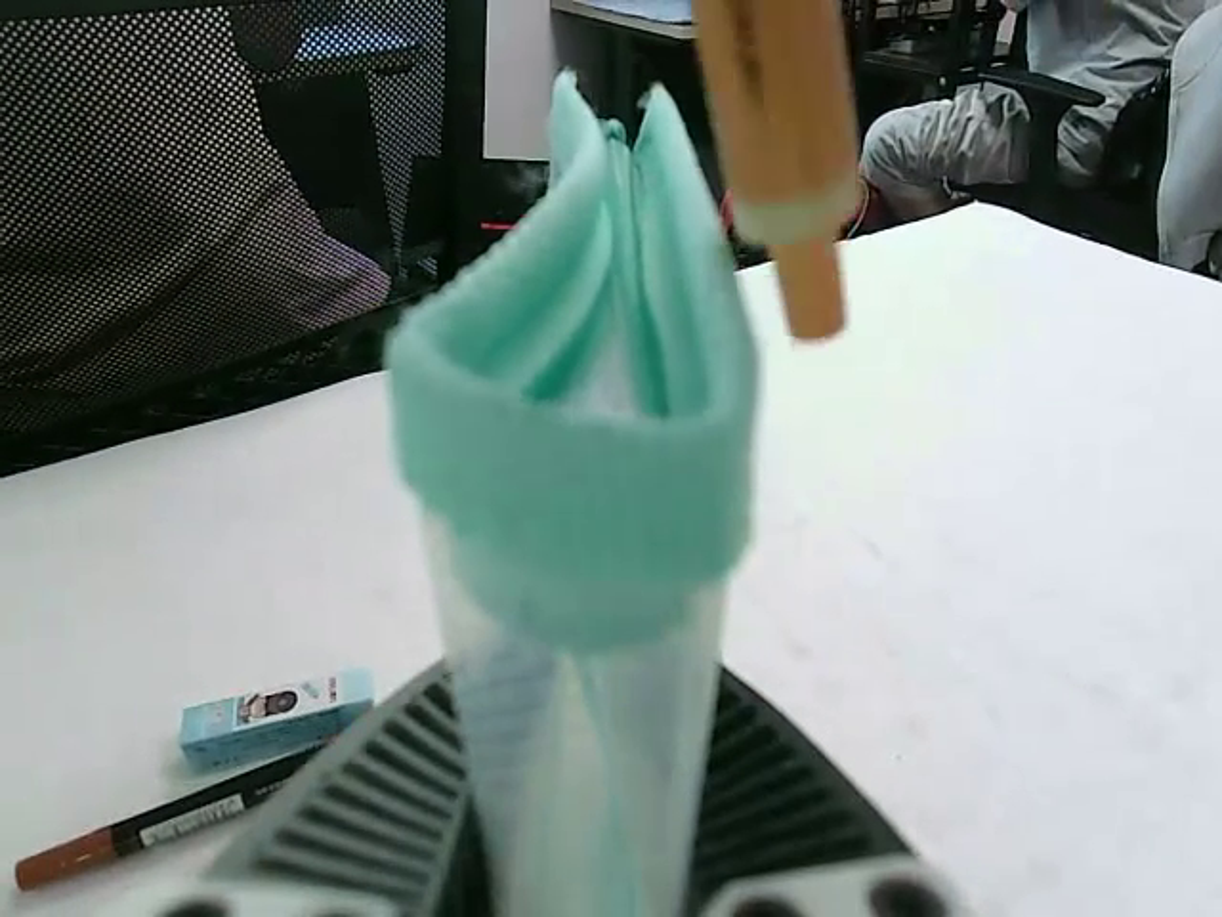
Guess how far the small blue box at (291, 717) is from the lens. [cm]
28.4

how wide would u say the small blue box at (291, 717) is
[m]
0.021

